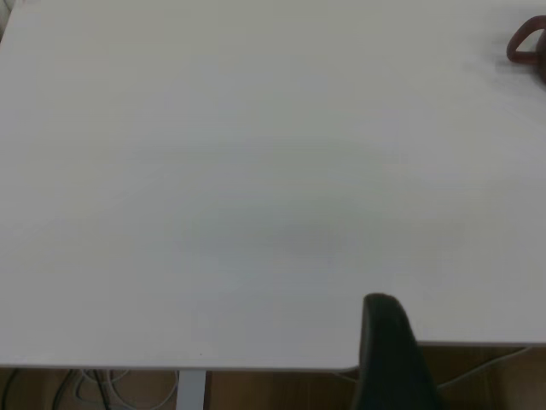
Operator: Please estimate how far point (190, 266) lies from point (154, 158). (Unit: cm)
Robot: ~13.1 centimetres
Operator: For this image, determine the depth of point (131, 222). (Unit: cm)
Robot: ~52.0 centimetres
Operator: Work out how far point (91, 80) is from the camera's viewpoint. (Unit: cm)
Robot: ~60.2 centimetres
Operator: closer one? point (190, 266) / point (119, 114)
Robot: Point (190, 266)
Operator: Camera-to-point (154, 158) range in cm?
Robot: ~55.2 centimetres
